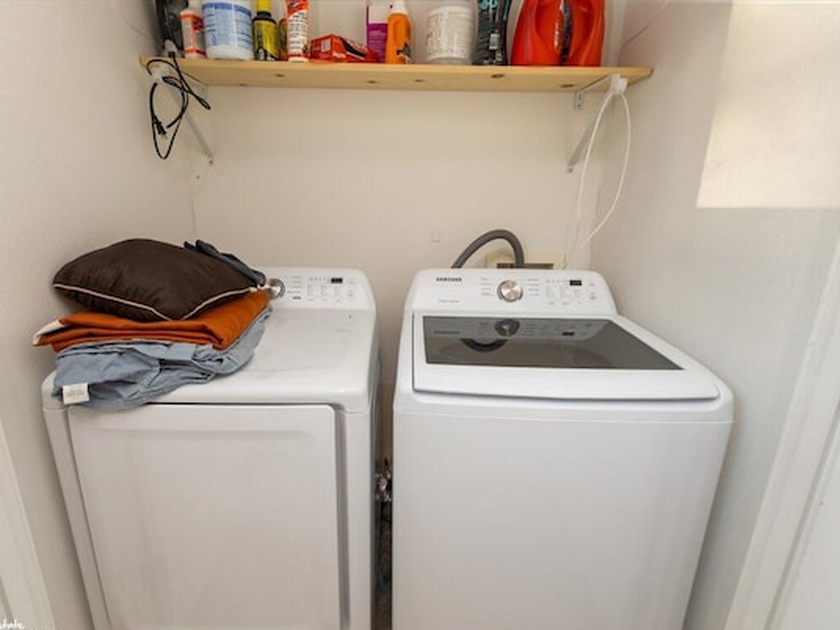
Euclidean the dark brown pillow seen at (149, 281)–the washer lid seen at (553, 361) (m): 0.850
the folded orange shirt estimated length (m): 0.449
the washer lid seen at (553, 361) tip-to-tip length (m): 0.641
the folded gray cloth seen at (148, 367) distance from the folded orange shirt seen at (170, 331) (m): 0.085
